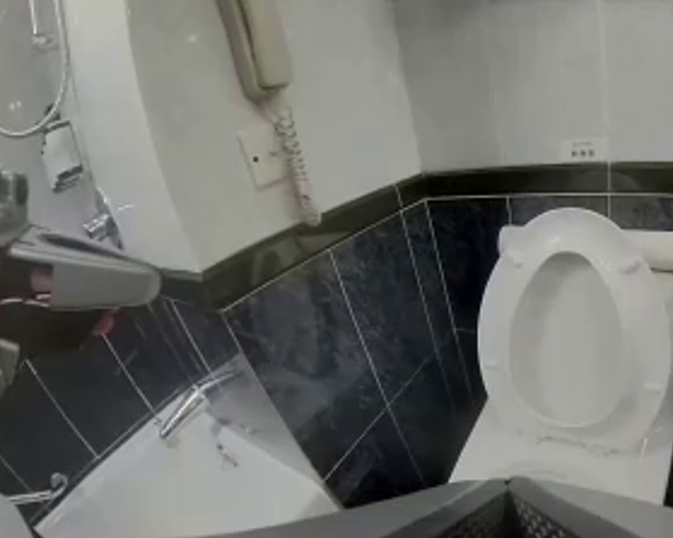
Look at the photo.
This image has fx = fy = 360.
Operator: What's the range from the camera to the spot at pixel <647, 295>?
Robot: I'd estimate 39.9 cm.
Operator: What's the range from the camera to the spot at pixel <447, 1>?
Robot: I'd estimate 66.9 cm.
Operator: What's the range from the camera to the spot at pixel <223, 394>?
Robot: I'd estimate 85.7 cm.
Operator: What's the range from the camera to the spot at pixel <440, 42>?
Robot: I'd estimate 72.1 cm.
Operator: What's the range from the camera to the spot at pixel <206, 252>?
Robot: I'd estimate 57.5 cm.
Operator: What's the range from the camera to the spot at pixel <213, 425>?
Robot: I'd estimate 110.1 cm.
